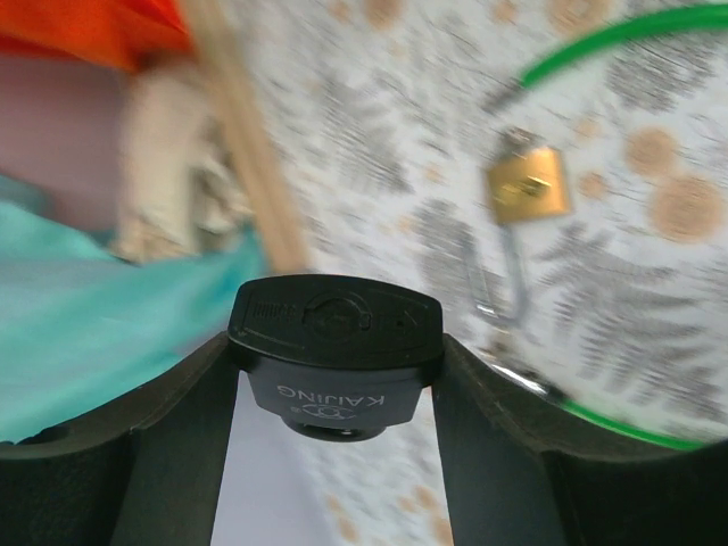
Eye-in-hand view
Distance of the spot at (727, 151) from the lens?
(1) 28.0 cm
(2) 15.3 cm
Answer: 1
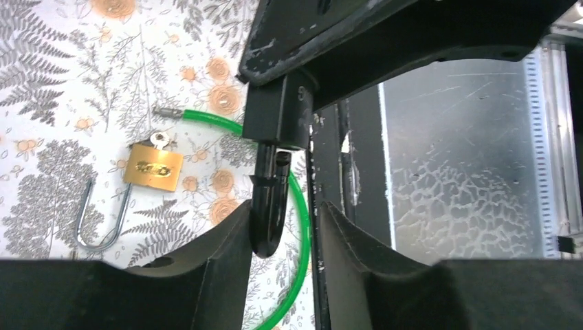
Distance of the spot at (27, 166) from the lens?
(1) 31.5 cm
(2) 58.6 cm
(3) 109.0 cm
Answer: 1
